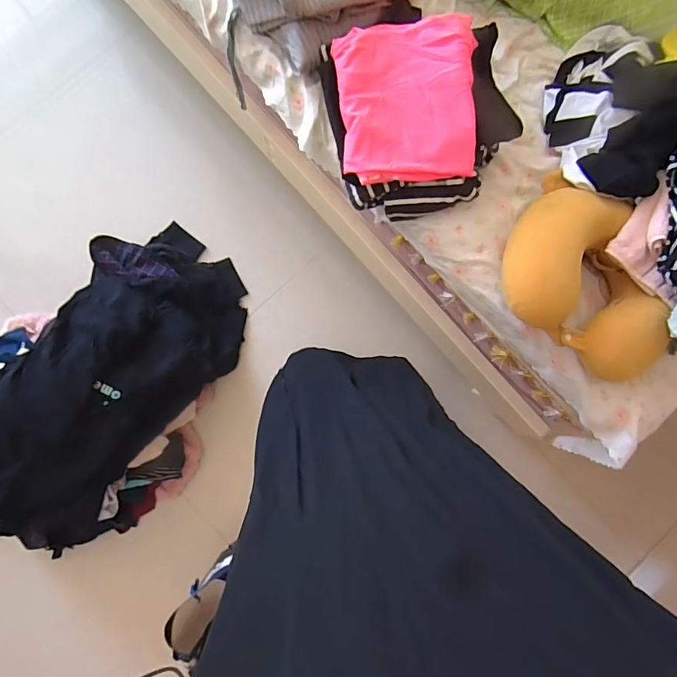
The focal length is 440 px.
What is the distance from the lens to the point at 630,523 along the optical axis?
1188mm

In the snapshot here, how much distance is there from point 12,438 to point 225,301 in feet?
1.78

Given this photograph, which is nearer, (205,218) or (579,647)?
(579,647)

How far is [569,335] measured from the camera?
2.086 feet

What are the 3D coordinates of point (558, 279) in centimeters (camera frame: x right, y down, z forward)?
(30.5, -8.2, 60.2)

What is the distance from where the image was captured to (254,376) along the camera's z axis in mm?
1173

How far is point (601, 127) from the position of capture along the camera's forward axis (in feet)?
2.19

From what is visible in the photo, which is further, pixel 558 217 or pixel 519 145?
pixel 519 145

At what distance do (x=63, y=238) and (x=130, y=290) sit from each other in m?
0.28

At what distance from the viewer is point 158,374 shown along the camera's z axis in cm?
99.3

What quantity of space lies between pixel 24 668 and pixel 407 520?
1301mm

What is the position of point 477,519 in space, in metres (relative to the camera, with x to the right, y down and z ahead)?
(0.131, 0.171, 0.410)

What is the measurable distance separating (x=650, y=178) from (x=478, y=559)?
597 millimetres

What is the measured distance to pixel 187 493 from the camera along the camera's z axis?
1150 millimetres

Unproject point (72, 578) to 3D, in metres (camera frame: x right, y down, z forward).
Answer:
(-0.689, 0.622, 1.132)

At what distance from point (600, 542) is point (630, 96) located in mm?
1109

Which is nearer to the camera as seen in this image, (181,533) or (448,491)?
(448,491)

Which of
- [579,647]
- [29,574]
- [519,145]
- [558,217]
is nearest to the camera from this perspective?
[579,647]

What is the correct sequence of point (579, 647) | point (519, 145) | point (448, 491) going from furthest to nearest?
1. point (519, 145)
2. point (448, 491)
3. point (579, 647)

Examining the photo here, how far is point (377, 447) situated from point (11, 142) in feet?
4.01

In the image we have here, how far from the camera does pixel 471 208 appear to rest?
68.6cm

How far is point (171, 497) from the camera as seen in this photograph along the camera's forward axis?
3.772ft

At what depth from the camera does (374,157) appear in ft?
2.04
